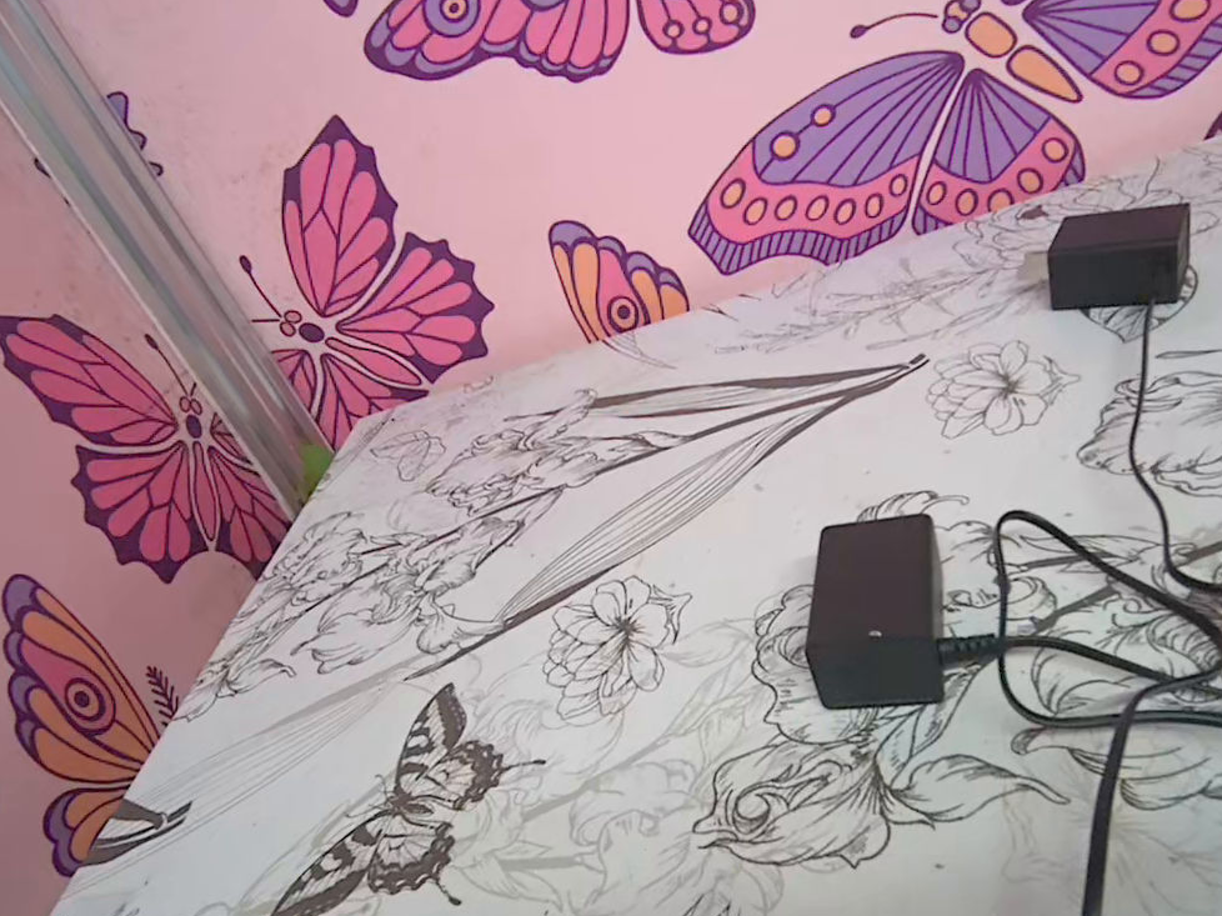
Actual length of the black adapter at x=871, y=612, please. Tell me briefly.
close to 5.2 cm

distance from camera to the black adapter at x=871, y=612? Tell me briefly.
About 23.0 cm.

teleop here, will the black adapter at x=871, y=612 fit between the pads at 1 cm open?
nope

